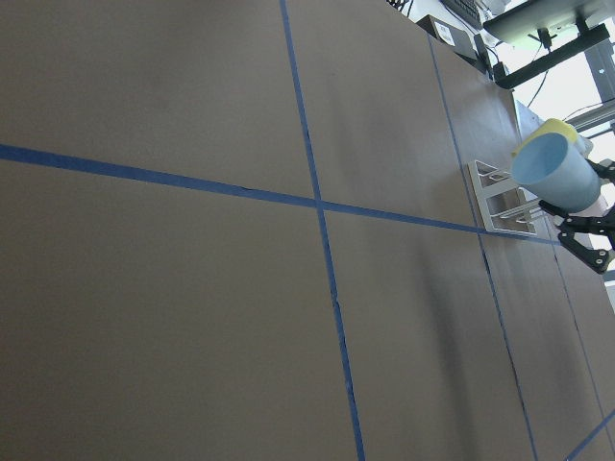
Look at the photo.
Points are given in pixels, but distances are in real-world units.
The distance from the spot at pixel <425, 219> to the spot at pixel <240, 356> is 0.377m.
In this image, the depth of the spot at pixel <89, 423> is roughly 0.265m.
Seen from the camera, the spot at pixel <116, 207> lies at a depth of 0.316m.
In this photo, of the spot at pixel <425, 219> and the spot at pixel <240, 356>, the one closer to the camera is the spot at pixel <240, 356>.
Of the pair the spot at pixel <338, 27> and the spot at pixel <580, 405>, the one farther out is the spot at pixel <580, 405>.
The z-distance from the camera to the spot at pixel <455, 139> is 0.804m.
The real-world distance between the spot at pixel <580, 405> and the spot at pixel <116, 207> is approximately 0.931m.
